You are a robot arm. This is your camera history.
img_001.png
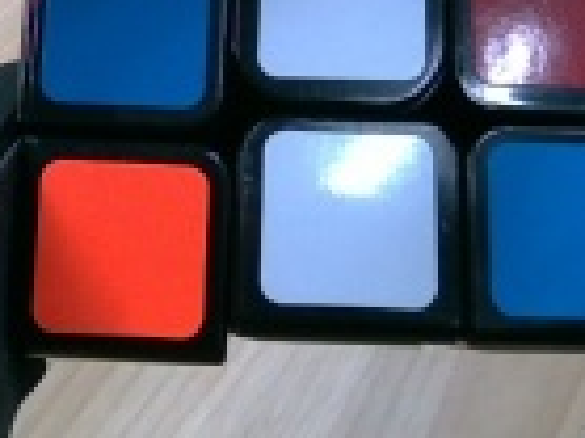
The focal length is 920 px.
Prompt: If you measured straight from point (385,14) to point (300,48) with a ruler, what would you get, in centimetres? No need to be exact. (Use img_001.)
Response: They're about 1 cm apart.

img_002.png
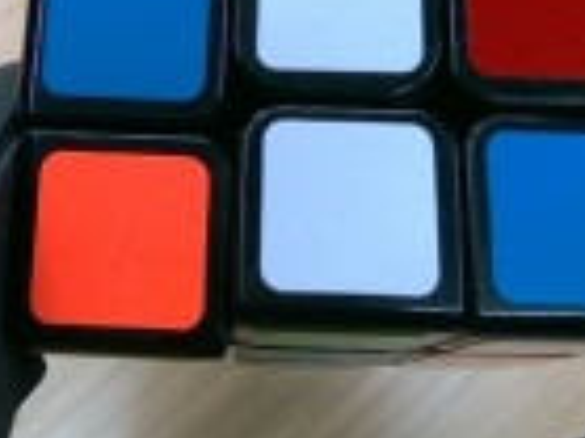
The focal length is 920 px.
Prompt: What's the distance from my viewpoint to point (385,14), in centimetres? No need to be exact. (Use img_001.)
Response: Maybe 9 cm.

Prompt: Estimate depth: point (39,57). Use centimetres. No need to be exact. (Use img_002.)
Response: 9 cm from the camera.

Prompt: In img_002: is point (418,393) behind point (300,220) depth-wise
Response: yes

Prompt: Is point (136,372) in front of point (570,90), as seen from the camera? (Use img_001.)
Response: no

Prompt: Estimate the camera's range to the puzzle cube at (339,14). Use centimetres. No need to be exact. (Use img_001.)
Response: Close to 9 cm.

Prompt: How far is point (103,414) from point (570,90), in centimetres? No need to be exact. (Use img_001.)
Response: Looks like 13 cm.

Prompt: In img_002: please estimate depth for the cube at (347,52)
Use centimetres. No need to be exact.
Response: 9 cm from the camera.

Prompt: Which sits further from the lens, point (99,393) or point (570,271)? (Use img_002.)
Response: Point (99,393) is the farther one.

